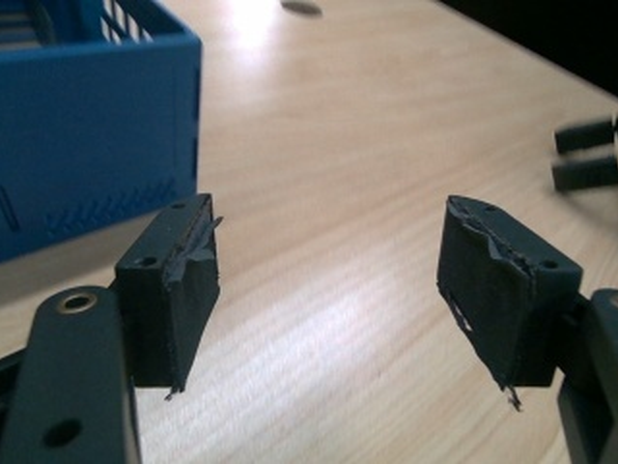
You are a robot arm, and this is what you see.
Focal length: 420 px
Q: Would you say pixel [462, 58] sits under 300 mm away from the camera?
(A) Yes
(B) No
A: (B)
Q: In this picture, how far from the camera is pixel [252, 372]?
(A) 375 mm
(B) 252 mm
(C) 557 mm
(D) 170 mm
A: (D)
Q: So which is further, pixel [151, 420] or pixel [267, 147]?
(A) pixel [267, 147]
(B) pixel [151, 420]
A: (A)
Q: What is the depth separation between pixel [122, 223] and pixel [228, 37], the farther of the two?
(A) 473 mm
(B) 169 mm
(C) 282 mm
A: (B)
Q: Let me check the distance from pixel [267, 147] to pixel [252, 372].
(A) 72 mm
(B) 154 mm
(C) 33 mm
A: (B)
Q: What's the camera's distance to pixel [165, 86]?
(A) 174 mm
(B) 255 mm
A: (A)
